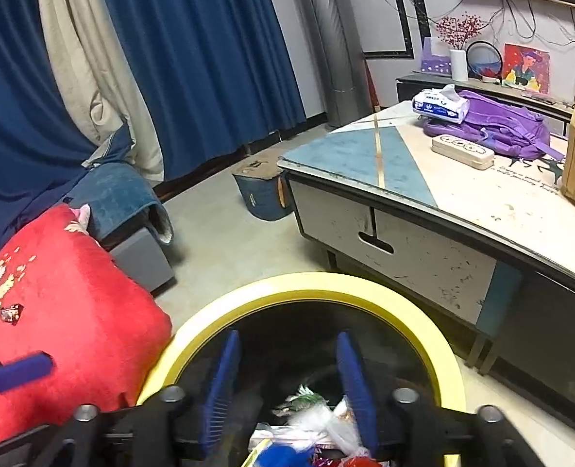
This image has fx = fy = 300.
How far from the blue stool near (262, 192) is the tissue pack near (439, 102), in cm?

~82.3 centimetres

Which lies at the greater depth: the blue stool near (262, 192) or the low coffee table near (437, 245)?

the blue stool

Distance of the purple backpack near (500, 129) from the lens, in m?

~0.593 metres

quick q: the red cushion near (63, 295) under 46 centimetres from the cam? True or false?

true

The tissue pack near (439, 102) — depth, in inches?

~27.4 inches

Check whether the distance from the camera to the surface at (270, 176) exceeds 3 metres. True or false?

false

